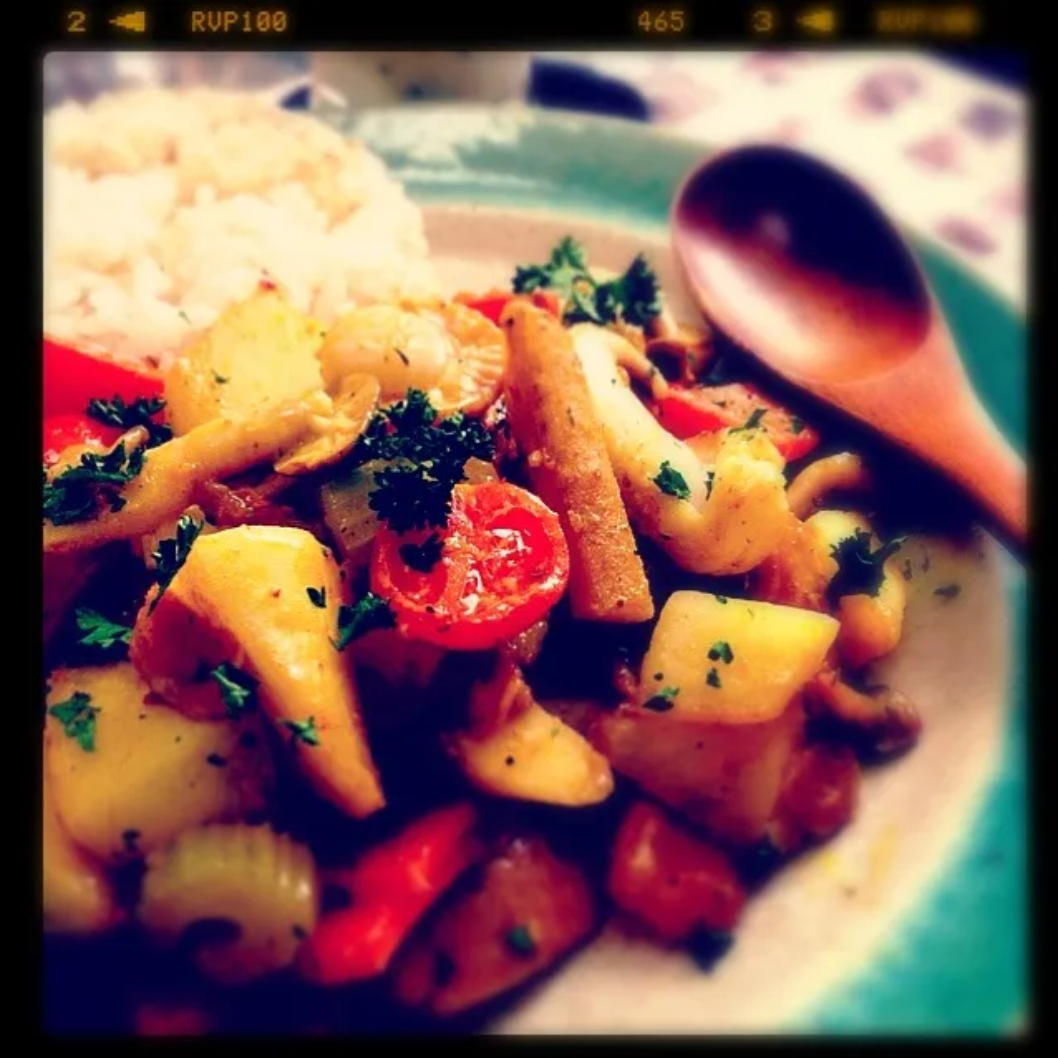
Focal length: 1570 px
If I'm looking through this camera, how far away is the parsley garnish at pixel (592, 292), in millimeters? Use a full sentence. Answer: The parsley garnish at pixel (592, 292) sits 283 millimeters from the camera.
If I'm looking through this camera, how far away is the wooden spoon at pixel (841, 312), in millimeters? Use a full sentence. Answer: The wooden spoon at pixel (841, 312) sits 287 millimeters from the camera.
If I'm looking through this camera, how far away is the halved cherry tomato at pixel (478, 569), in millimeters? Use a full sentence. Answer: The halved cherry tomato at pixel (478, 569) sits 221 millimeters from the camera.
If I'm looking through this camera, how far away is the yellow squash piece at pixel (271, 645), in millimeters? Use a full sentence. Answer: The yellow squash piece at pixel (271, 645) sits 214 millimeters from the camera.
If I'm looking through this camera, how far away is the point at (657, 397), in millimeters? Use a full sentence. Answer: The point at (657, 397) sits 263 millimeters from the camera.
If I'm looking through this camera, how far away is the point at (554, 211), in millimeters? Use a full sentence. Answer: The point at (554, 211) sits 326 millimeters from the camera.
